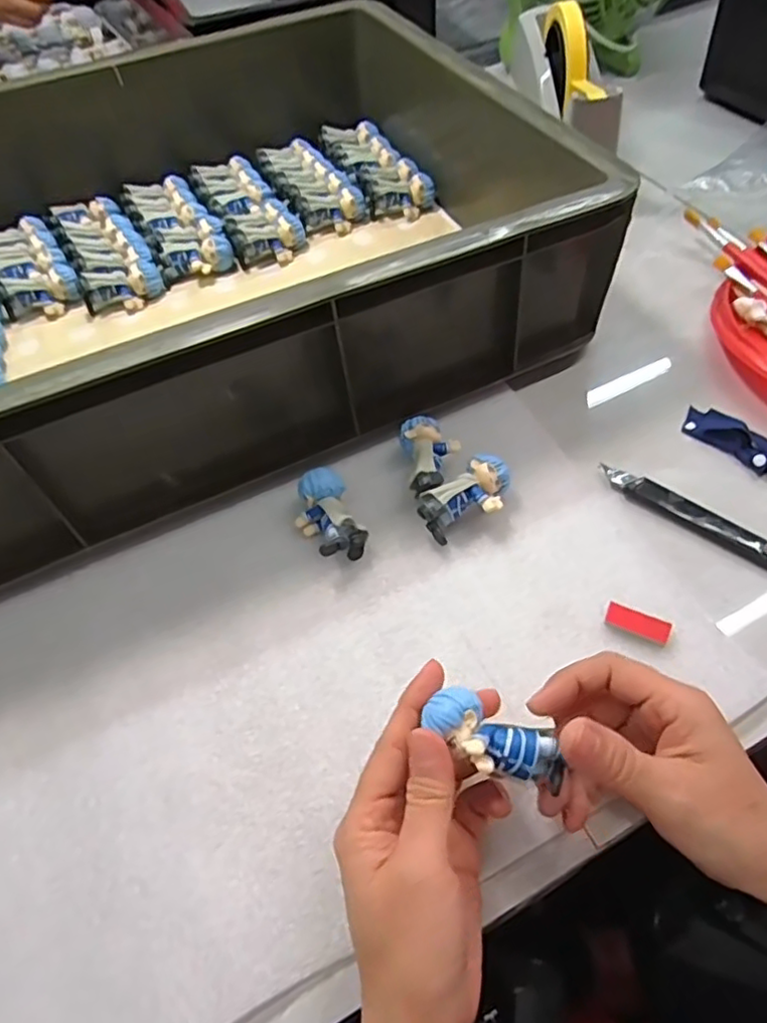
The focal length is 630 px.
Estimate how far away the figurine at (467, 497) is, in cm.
38.7
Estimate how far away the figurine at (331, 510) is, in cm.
38.3
